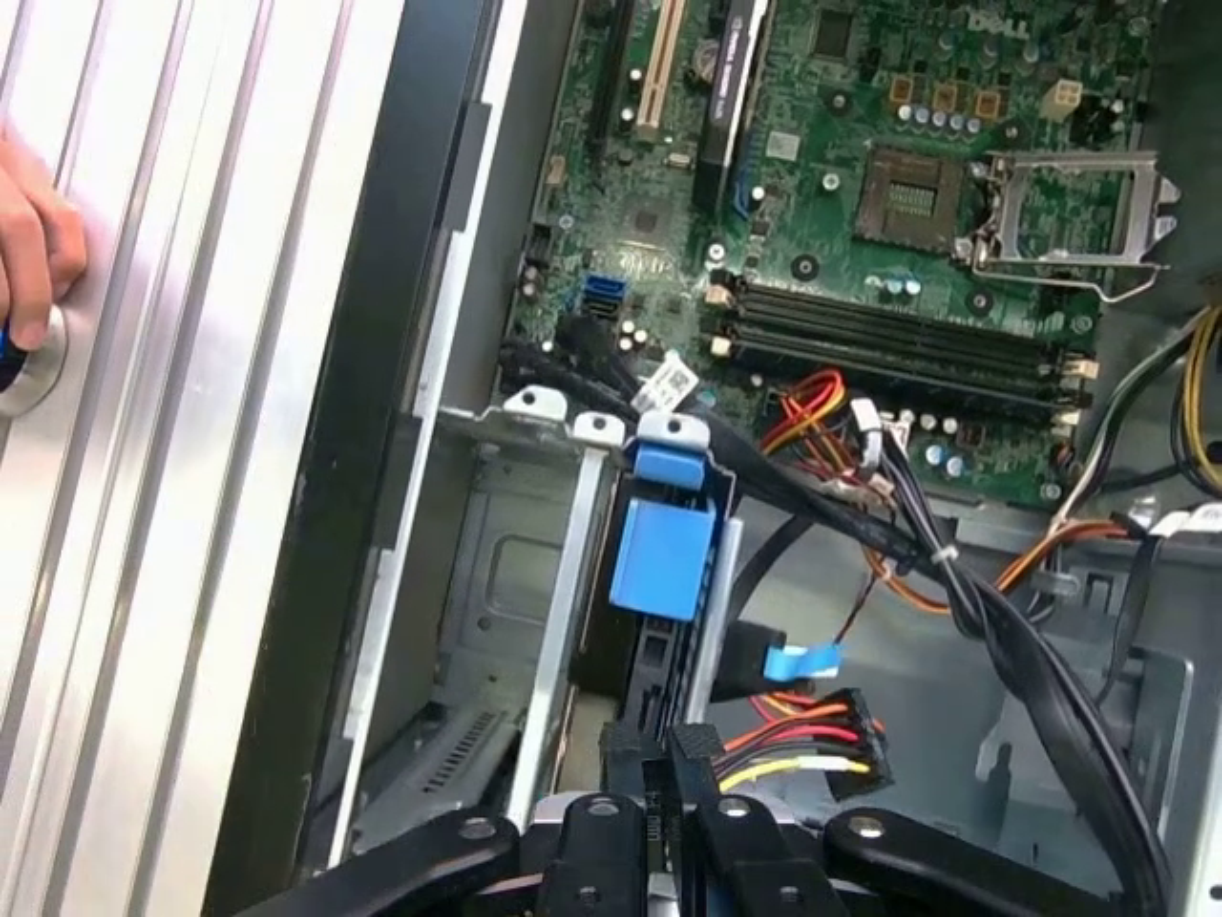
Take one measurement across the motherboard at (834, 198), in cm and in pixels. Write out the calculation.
True size ≈ 25.1 cm
Opposite edges: (551, 137), (1156, 269)
Size in the image = √((1156 - 551)² + (269 - 137)²) = 619 px
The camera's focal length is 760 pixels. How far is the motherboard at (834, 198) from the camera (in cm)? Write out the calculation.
Depth = focal length · true size / size in the image = 760 · 25.1 / 619 = 30.8 cm
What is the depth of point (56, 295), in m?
0.356
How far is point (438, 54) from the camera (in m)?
0.175
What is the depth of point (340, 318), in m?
0.173
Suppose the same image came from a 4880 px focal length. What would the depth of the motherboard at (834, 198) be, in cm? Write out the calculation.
Depth = focal length · true size / size in the image = 4880 · 25.1 / 619 = 197.9 cm
